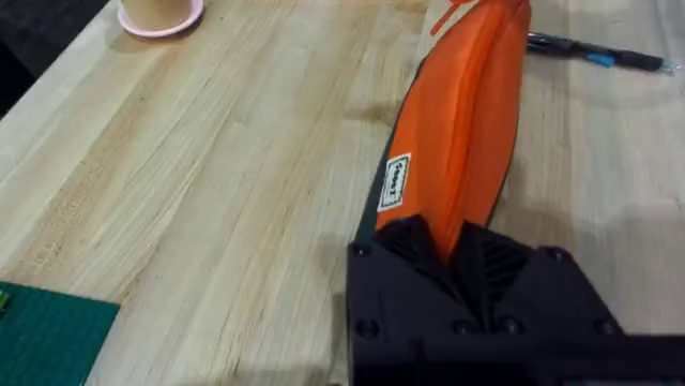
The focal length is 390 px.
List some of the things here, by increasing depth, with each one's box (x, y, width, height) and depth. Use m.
- green baseplate: [0, 282, 119, 104], 0.235 m
- black pen: [528, 32, 154, 41], 0.356 m
- pink saucer: [118, 0, 85, 38], 0.363 m

